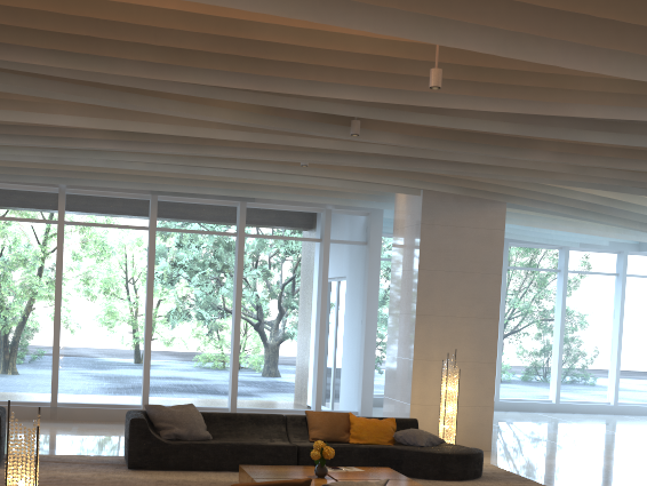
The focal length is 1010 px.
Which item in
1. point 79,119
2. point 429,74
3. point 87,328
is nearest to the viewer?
point 429,74

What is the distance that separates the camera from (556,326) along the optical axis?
70.8ft

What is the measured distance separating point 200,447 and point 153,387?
5.02m

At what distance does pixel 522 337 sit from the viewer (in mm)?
21434

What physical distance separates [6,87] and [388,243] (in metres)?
12.9

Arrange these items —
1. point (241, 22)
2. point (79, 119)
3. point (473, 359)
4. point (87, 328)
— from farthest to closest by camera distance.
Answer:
1. point (87, 328)
2. point (473, 359)
3. point (79, 119)
4. point (241, 22)

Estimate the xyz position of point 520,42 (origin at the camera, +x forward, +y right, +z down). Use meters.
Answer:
(6.73, 1.26, -1.27)

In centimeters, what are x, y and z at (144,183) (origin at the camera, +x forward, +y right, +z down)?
(1508, -263, -86)

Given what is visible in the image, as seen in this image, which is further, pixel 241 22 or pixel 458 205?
pixel 458 205

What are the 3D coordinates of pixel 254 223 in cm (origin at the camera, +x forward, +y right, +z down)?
(1627, -110, -30)

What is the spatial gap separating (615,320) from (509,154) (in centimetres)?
1249

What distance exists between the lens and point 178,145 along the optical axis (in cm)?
1133

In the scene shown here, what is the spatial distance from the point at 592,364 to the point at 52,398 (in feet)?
39.2

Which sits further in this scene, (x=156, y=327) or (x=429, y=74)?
(x=156, y=327)

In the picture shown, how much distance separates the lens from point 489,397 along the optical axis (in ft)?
46.7

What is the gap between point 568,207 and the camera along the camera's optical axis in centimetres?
1543

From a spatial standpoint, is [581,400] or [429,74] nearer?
[429,74]

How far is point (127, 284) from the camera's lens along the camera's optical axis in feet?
51.6

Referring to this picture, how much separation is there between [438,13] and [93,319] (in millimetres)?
10616

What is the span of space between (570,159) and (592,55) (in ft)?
12.6

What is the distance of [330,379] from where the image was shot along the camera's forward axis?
53.9 ft

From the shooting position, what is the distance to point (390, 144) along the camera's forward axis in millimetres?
10154

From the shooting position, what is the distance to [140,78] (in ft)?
26.8
